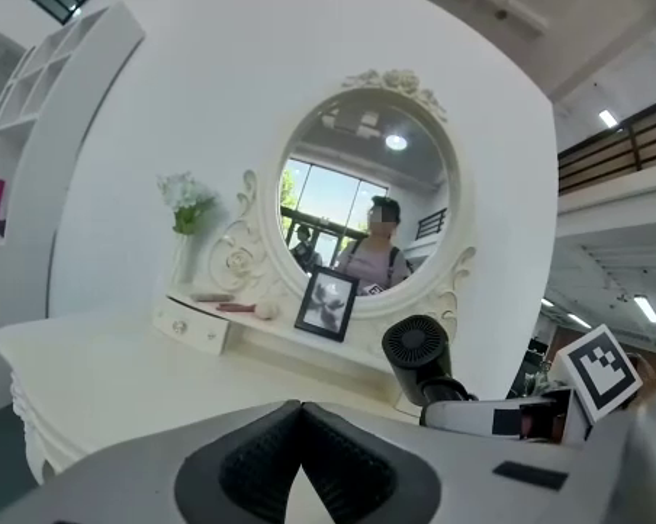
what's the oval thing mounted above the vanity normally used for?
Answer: It's a mirror, used for looking at your reflection.
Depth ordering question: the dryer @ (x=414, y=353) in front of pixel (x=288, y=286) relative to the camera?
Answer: yes
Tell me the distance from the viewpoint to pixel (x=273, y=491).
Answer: roughly 6.1 cm
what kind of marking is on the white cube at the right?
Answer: a black and white fiducial-style square marker
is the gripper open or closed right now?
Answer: The gripper is closed, with its two black fingertips touching.
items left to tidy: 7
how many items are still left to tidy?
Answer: There are 7 items left to tidy.
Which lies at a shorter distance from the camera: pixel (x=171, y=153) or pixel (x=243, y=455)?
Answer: pixel (x=243, y=455)
